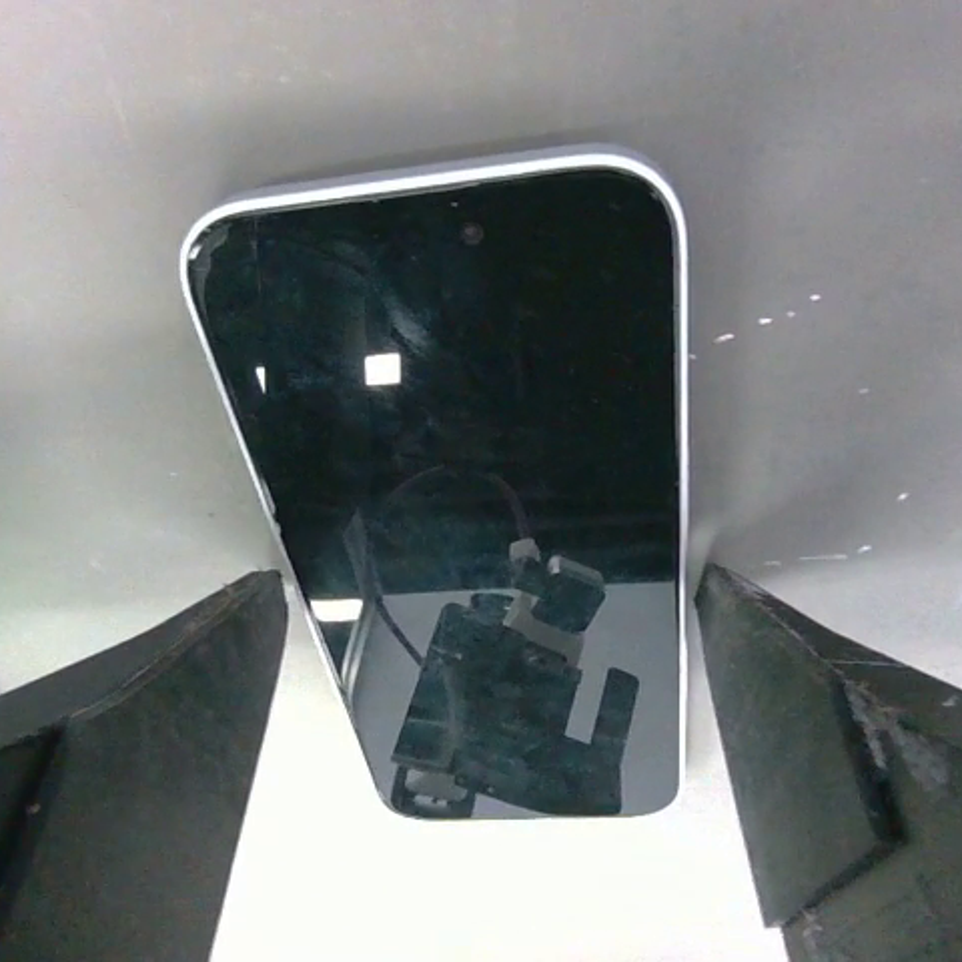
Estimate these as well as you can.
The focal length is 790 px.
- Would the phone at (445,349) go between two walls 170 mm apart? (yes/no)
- Yes
